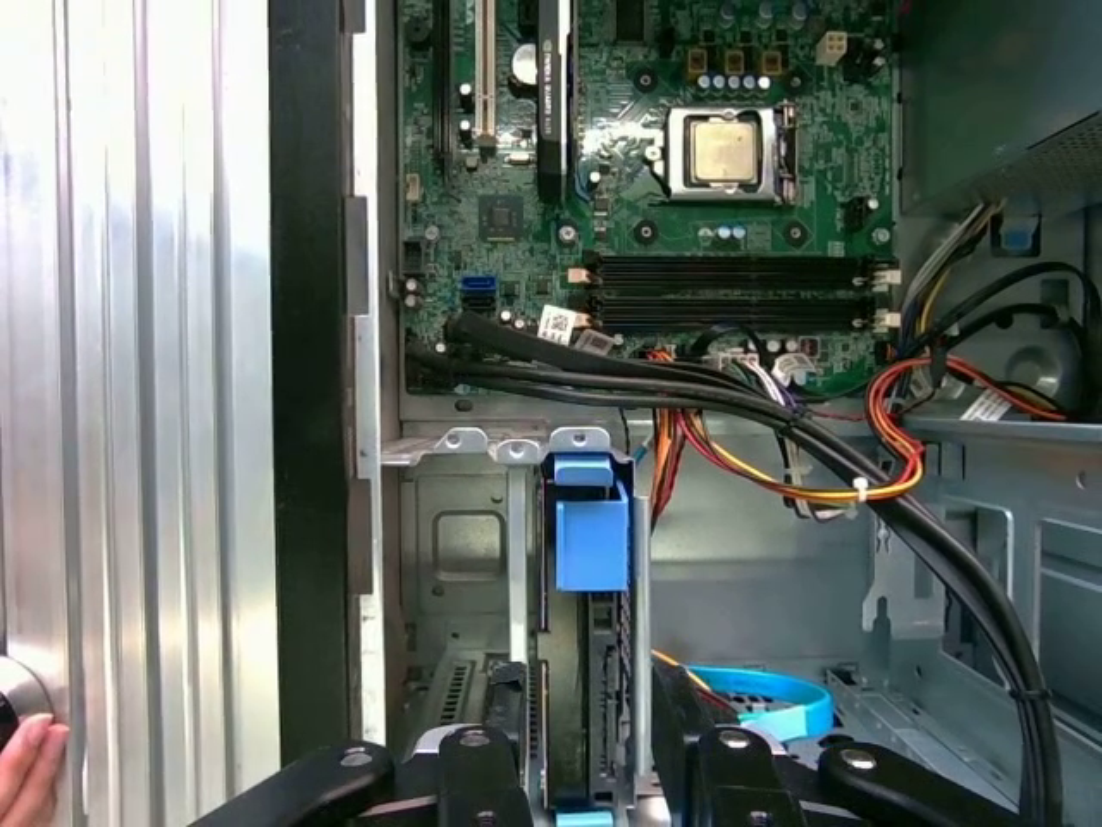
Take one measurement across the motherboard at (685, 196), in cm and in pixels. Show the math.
Actual span ~ 24.4 cm
Opposite edges: (402, 196), (892, 196)
Span in the image = 892 - 402 = 490 px
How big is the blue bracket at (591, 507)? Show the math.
Actual span ~ 3.9 cm
Opposite edges: (591, 455), (591, 591)
Span in the image = 591 - 455 = 136 px
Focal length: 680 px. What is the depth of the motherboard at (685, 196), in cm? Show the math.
Depth = focal length * actual span / span in the image = 680 * 24.4 / 490 = 33.9 cm
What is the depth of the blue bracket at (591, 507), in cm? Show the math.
Depth = focal length * actual span / span in the image = 680 * 3.9 / 136 = 19.5 cm
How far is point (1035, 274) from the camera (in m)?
0.316
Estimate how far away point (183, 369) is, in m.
0.348
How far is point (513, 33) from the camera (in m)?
0.327
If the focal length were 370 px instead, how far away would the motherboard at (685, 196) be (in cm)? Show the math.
Depth = focal length * actual span / span in the image = 370 * 24.4 / 490 = 18.4 cm
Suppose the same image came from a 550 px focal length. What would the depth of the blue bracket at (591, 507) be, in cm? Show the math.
Depth = focal length * actual span / span in the image = 550 * 3.9 / 136 = 15.8 cm
